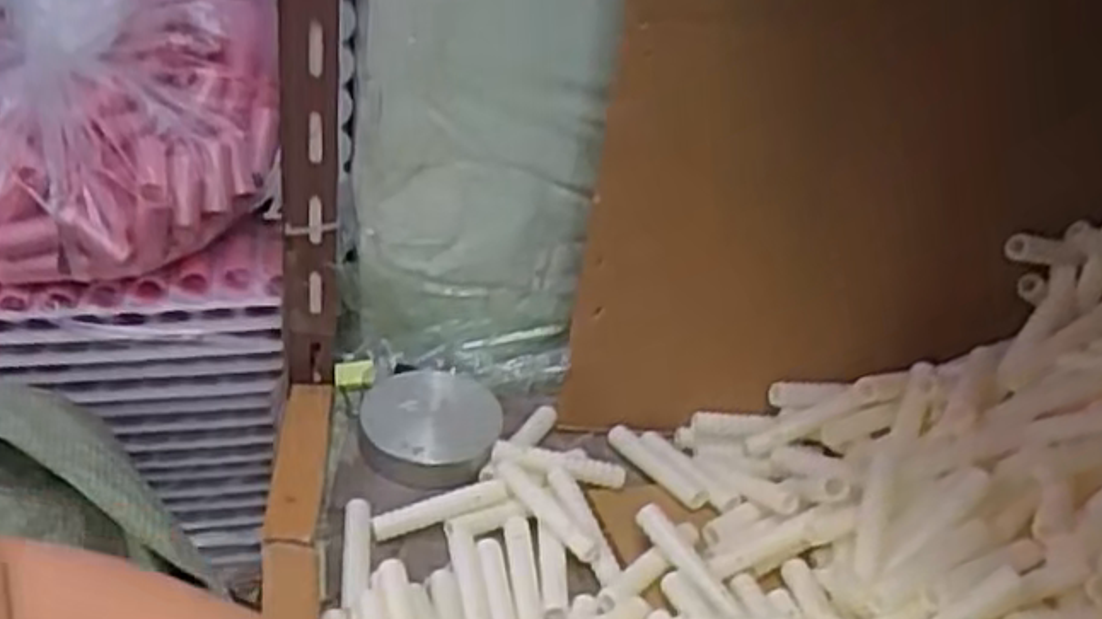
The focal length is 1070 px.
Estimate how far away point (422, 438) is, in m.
0.653
